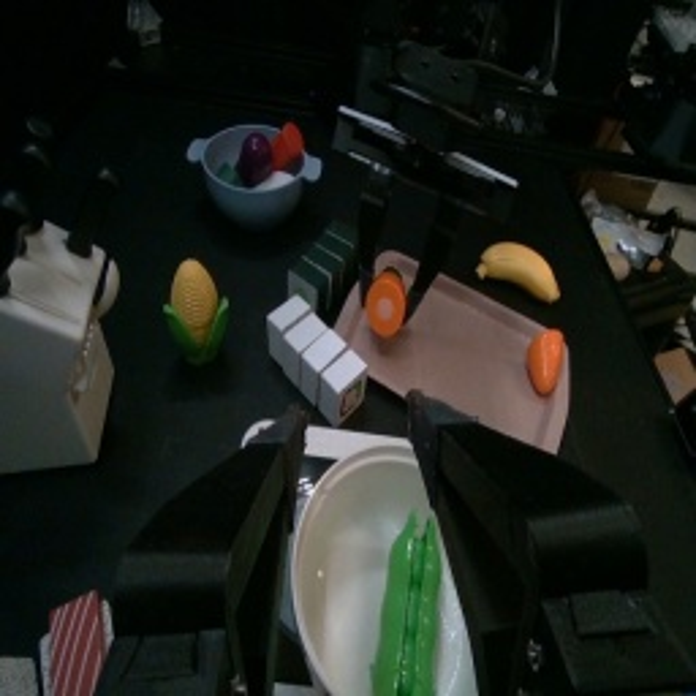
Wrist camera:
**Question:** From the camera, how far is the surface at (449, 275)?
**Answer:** Close to 50.5 centimetres.

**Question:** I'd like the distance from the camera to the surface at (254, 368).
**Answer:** I'd estimate 39.5 centimetres.

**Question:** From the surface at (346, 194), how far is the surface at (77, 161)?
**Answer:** Roughly 35.2 centimetres.

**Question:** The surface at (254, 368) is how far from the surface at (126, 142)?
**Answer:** Just about 36.6 centimetres.

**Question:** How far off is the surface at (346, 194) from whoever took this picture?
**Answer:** It's about 56.5 centimetres away.

